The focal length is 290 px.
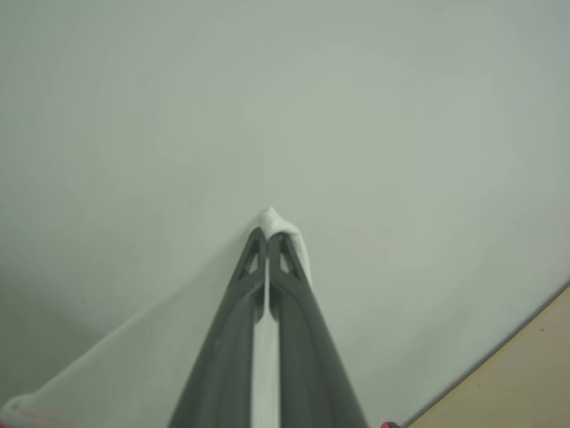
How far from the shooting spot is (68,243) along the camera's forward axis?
1.391ft

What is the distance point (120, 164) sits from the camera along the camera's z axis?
403 mm

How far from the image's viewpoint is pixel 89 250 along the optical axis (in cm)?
43.3

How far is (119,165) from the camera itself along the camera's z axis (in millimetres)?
403

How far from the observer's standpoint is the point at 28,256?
416mm
